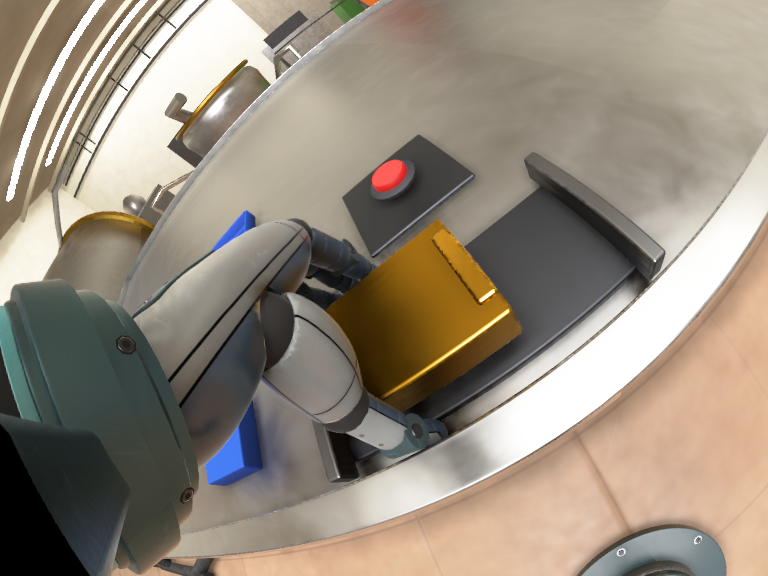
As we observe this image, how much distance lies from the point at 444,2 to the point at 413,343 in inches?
32.46

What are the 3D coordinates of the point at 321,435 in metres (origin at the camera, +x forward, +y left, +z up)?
(0.158, 0.035, -0.082)

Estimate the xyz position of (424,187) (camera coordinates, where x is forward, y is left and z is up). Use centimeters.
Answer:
(23.5, -3.2, 7.9)

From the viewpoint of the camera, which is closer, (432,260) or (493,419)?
(493,419)

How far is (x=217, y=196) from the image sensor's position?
2.222 feet

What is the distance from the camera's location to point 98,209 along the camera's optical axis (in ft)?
23.180

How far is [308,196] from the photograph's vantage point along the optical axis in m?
0.353

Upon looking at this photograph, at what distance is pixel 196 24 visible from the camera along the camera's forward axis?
499.9 cm

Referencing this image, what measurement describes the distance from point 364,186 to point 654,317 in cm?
25.5

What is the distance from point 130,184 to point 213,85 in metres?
4.088

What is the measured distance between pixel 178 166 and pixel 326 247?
10367 mm

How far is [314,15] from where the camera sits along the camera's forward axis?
3.273 metres

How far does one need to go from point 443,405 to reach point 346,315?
0.221 ft

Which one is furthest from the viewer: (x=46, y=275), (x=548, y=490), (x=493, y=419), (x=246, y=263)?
(x=46, y=275)

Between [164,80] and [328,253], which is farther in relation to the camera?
[164,80]

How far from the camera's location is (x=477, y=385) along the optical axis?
0.142 metres

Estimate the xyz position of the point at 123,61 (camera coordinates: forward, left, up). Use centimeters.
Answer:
(468.7, 706.1, 613.9)

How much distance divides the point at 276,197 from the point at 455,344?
1.248 ft

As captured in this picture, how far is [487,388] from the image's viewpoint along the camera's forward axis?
0.140 meters

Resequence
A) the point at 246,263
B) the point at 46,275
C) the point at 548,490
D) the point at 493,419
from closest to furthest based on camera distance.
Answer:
1. the point at 246,263
2. the point at 493,419
3. the point at 548,490
4. the point at 46,275

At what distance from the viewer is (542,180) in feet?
0.521

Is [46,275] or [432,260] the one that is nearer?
[432,260]

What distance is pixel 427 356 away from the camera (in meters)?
0.121
